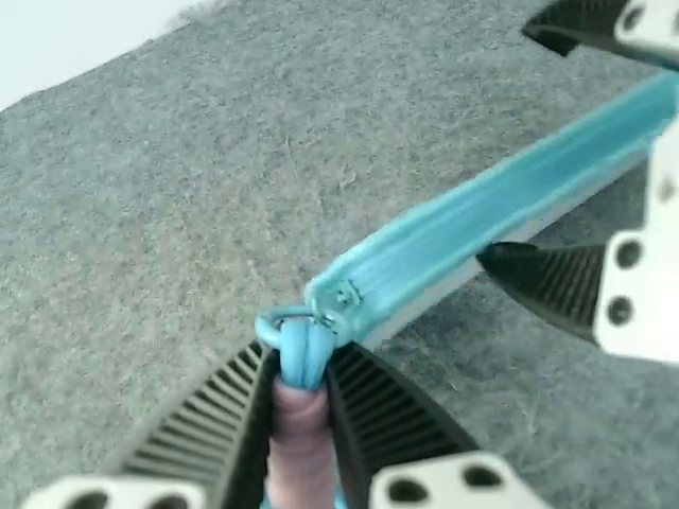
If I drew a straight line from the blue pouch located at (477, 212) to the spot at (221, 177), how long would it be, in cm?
Looks like 22.5 centimetres.
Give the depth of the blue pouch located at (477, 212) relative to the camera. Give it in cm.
That's 15.3 centimetres.
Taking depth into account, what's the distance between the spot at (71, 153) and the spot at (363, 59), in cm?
That's roughly 23.8 centimetres.
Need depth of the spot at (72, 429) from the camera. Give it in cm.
It's roughly 26.7 centimetres from the lens.
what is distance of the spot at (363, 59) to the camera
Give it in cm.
I'd say 36.4 centimetres.
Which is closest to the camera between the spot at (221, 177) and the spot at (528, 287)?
Closer: the spot at (528, 287)
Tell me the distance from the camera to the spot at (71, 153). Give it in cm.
I'd estimate 37.7 centimetres.
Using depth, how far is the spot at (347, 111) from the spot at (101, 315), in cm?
That's roughly 21.2 centimetres.
